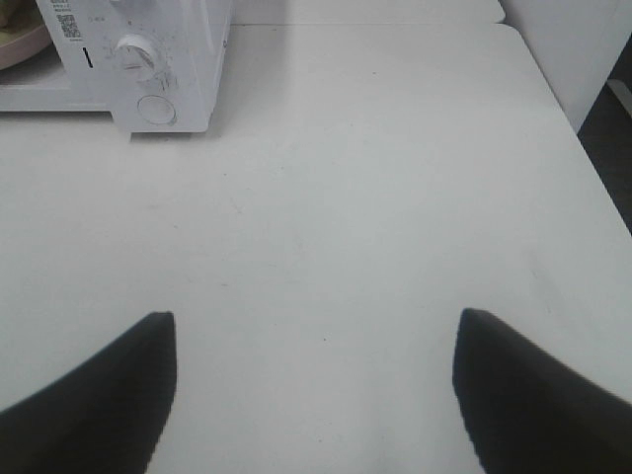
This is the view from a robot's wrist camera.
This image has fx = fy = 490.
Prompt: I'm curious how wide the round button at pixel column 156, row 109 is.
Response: 0.035m

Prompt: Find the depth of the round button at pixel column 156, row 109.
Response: 0.491m

